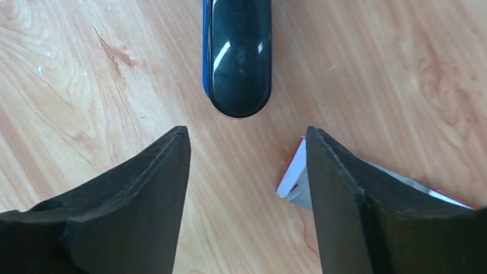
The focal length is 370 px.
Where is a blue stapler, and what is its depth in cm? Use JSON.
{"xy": [237, 16], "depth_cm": 15.4}
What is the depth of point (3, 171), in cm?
21.5
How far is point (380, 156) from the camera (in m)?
0.23
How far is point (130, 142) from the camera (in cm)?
21.7
